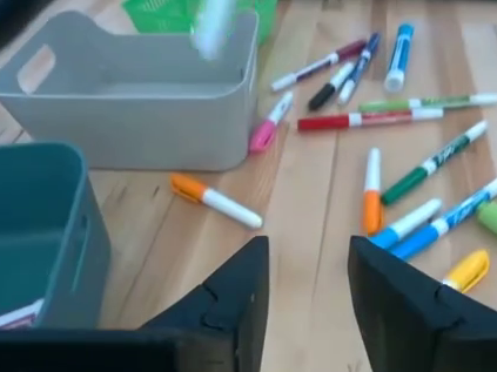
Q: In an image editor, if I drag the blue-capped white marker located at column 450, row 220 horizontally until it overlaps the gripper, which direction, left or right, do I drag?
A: Left
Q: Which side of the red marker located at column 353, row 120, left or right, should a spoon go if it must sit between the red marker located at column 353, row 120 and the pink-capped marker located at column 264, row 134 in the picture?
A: Left
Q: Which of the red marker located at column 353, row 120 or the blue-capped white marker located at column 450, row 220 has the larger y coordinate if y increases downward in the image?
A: The blue-capped white marker
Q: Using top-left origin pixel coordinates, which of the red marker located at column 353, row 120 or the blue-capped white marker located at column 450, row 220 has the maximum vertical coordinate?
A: The blue-capped white marker
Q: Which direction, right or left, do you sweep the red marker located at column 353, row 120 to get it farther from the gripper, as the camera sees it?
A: Right
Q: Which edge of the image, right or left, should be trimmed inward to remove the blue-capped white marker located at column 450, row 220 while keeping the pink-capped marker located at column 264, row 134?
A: Right
